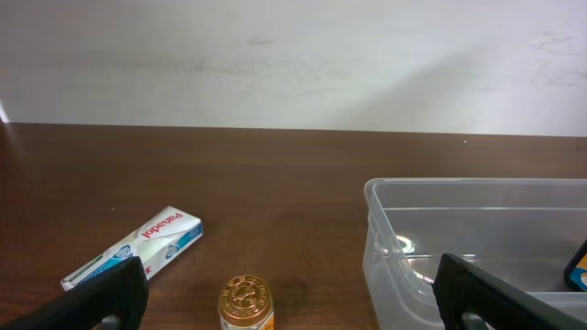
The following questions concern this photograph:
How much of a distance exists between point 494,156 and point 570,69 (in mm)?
252

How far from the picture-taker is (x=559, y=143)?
638 mm

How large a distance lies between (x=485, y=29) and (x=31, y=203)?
792 millimetres

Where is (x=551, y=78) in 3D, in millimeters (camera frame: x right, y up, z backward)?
(533, 178, -609)

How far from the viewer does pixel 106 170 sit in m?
0.47

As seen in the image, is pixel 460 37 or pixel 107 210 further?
pixel 460 37

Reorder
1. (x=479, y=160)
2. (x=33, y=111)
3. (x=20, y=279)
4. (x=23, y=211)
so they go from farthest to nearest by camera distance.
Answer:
(x=33, y=111) → (x=479, y=160) → (x=23, y=211) → (x=20, y=279)

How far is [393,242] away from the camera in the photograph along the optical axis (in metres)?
0.22

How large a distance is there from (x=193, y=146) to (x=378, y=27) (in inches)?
16.13

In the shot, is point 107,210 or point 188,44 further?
point 188,44

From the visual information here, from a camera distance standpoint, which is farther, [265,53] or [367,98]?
[367,98]

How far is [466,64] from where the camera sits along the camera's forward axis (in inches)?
23.31

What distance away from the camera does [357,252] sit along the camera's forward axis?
33.8 centimetres

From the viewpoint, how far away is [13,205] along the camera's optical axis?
1.267ft

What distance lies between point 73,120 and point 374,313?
68.5 centimetres

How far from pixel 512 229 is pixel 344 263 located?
0.604 feet

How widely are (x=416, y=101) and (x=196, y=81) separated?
453mm

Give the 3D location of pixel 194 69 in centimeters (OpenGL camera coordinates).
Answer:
(-19.3, 18.7, -58.6)

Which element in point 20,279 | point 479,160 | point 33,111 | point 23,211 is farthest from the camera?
point 33,111

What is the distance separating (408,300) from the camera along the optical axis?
0.20 metres

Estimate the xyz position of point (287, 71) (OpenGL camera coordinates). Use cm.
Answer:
(-1.1, 18.5, -59.2)

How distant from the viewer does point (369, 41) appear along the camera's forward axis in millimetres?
569

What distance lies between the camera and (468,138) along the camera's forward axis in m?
0.64
